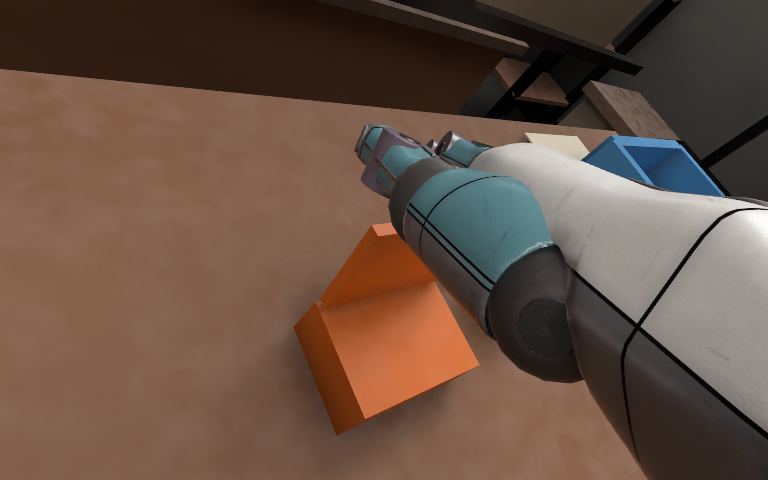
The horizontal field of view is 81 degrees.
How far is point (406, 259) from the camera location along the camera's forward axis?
370mm

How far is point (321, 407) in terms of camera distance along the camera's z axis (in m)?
0.383

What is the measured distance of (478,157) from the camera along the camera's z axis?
153mm

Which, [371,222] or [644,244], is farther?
[371,222]

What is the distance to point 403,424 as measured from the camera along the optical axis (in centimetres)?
41.3

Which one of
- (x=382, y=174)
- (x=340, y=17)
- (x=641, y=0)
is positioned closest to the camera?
(x=382, y=174)

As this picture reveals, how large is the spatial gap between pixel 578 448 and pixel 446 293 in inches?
8.85

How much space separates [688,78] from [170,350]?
2851mm

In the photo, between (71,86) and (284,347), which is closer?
(284,347)

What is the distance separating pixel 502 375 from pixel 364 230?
22.7 centimetres

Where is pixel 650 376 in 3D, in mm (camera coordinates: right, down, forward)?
(40, 21, 68)

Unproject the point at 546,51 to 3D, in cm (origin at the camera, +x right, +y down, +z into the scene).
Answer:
(78.1, -90.6, 218.4)

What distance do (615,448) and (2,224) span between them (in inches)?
25.49

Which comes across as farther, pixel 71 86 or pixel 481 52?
pixel 481 52

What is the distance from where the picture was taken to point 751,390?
0.058 metres

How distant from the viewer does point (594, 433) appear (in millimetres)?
536

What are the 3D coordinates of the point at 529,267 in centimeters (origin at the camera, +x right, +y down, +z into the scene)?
(3.1, 0.6, 9.6)

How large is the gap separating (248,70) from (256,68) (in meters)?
0.029

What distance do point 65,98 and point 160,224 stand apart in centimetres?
15.5

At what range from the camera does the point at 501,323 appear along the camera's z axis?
0.097m

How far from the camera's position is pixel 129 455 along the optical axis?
0.298 m

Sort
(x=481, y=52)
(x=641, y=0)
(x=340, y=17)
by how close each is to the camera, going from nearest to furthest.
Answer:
(x=641, y=0) < (x=340, y=17) < (x=481, y=52)

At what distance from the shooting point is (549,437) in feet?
1.627
